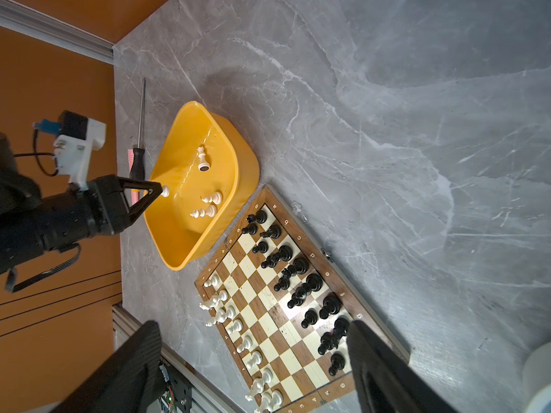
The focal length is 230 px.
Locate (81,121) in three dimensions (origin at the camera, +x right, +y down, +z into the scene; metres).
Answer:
(-0.241, -0.099, 0.261)

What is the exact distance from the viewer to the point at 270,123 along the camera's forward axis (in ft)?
1.073

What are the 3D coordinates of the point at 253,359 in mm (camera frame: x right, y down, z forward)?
(-34, 209, 344)

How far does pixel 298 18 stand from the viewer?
0.962ft

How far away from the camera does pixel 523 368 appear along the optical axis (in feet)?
0.703

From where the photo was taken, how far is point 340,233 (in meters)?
0.286

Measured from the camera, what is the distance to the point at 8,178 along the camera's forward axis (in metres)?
0.183

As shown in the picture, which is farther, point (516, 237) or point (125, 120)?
point (125, 120)

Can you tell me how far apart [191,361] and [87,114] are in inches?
26.00

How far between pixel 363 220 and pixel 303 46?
0.700ft

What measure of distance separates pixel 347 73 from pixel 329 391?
35.1cm

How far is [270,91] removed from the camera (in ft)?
1.060

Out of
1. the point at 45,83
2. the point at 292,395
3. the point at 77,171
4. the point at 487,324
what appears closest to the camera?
the point at 487,324

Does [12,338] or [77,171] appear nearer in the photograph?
[77,171]

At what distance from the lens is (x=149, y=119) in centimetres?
50.3

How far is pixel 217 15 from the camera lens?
1.200ft

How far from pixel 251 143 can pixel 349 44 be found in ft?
0.544
